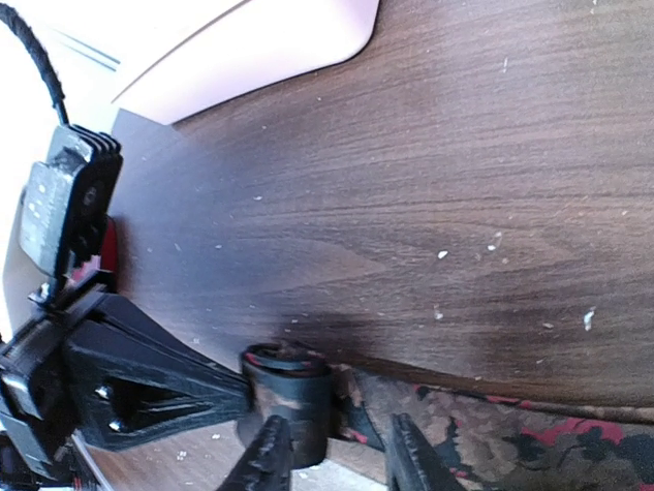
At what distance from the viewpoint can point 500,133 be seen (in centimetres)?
13.9

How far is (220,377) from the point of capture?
0.445ft

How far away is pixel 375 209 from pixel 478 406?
10.2 cm

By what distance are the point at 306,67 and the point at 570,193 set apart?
18.4 centimetres

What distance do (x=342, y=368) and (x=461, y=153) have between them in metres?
0.112

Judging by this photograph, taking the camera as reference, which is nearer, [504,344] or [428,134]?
[504,344]

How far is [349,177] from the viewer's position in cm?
18.6

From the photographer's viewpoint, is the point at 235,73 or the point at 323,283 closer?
the point at 323,283

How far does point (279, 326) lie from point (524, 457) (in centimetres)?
13.8

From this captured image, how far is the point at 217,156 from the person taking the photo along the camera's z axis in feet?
0.912

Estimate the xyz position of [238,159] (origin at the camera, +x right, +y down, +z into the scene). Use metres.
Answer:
(-0.068, -0.065, 0.256)

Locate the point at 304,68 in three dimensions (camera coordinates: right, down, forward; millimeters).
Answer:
(-16, -122, 222)

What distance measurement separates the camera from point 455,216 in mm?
145

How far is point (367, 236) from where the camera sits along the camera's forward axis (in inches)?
6.68

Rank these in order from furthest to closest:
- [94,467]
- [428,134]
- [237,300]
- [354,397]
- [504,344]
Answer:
[94,467] > [237,300] > [428,134] > [354,397] > [504,344]

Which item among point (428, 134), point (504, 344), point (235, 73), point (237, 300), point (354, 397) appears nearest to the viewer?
point (504, 344)

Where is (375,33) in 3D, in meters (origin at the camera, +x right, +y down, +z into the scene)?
(0.032, -0.140, 0.203)

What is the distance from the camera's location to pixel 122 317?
136 mm

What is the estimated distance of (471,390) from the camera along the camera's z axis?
0.122m

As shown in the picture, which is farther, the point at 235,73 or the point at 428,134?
the point at 235,73

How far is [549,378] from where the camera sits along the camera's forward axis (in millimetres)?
105

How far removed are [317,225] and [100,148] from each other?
0.117 meters

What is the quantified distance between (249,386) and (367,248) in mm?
83
